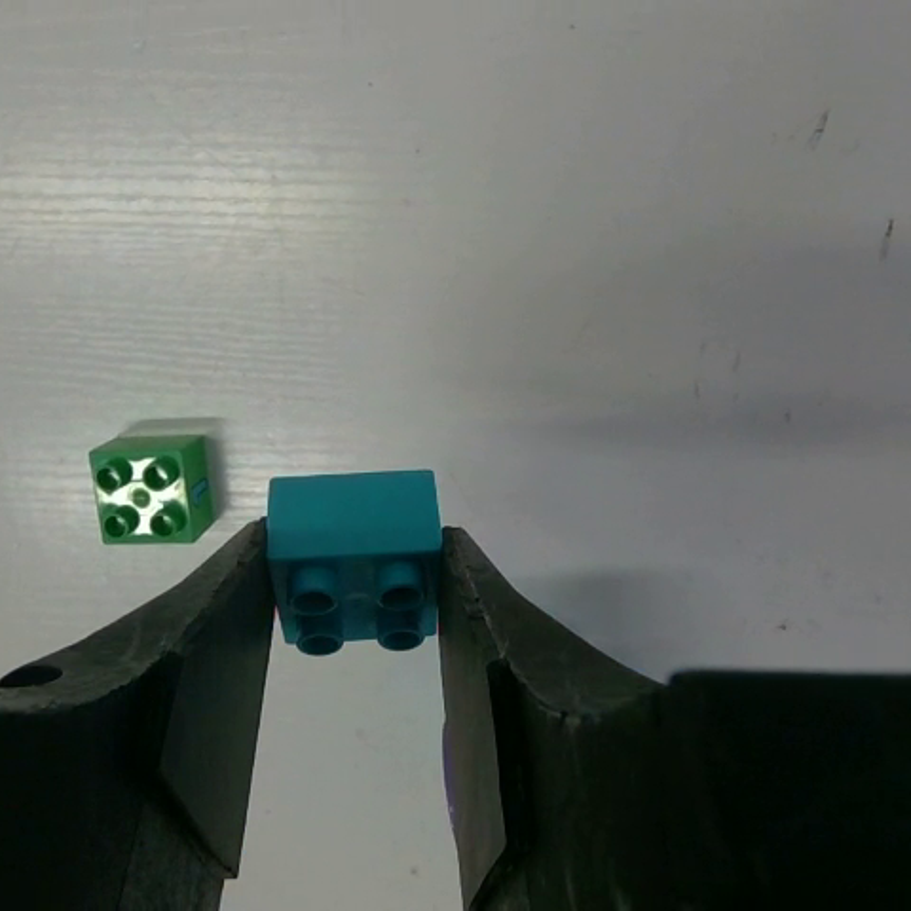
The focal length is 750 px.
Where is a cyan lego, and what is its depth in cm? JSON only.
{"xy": [353, 539], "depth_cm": 13.7}
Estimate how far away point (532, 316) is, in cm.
22.5
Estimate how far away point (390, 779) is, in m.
0.274
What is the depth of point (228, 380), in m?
0.241
